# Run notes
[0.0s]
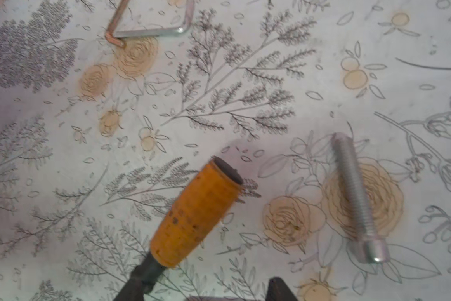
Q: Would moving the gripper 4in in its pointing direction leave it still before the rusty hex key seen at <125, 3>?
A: Yes.
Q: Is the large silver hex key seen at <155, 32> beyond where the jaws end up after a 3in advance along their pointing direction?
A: Yes.
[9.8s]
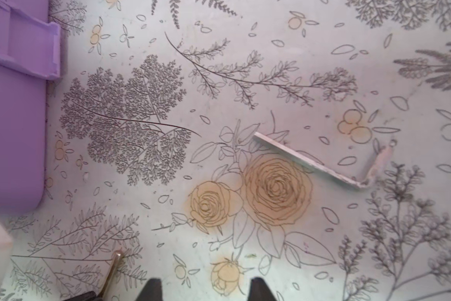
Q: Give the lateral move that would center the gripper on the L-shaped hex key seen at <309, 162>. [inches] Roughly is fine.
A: 2 to the right
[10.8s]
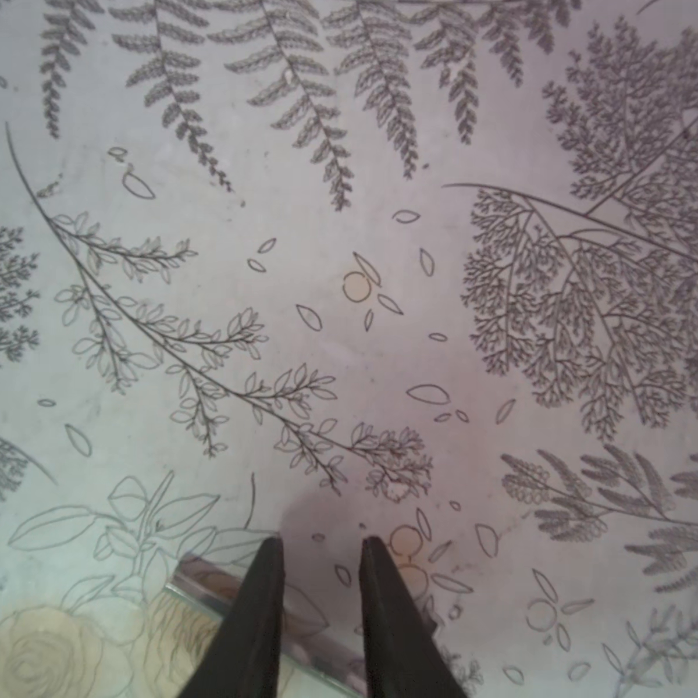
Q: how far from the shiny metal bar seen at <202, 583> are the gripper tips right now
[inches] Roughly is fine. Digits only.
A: 1
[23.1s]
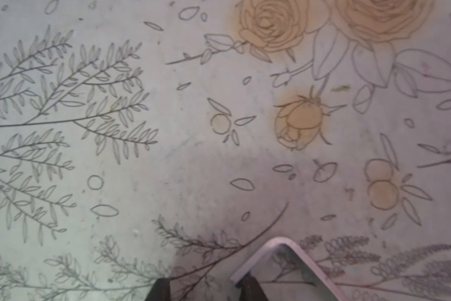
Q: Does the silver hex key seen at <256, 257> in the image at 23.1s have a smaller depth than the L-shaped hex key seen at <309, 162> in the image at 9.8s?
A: Yes.
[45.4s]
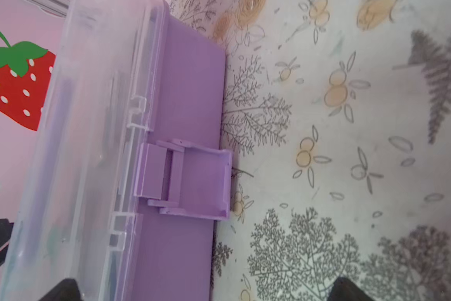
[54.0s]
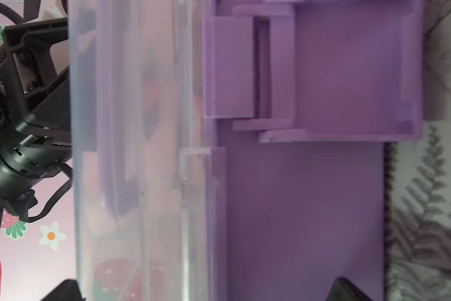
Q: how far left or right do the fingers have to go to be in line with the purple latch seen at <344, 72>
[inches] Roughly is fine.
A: 2 to the right
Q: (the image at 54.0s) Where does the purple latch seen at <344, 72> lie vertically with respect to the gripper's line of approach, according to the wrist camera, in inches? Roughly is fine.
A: 3 up
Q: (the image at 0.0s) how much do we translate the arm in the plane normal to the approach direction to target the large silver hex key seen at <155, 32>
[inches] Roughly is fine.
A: 1 to the left; 3 up
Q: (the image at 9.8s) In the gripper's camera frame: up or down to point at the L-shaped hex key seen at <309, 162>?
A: up
